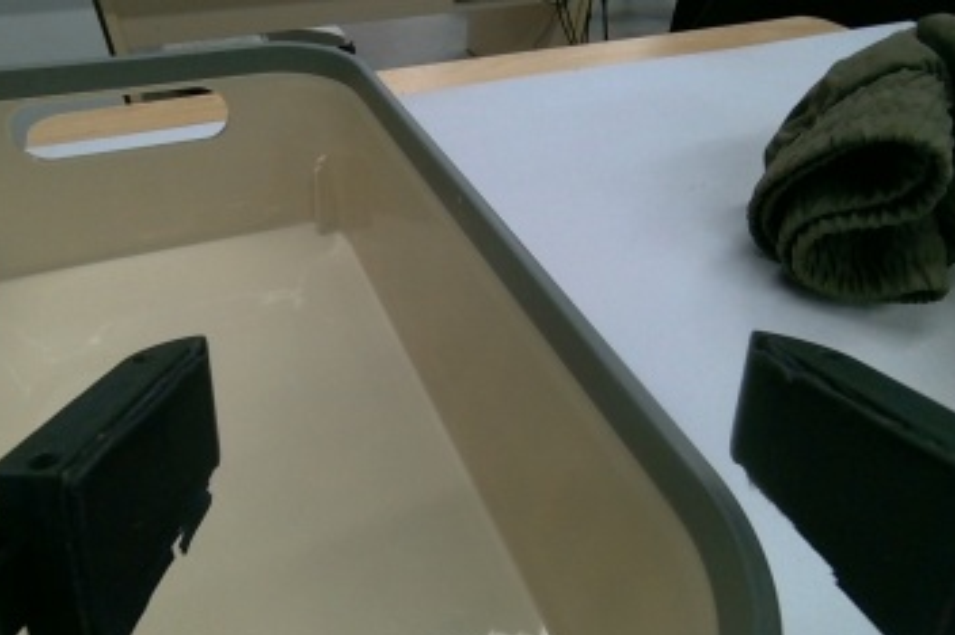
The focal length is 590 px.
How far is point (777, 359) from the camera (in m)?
0.083
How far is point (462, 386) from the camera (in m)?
0.192
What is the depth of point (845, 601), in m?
0.179
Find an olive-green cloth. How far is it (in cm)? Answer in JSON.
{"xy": [866, 204], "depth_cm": 24.0}
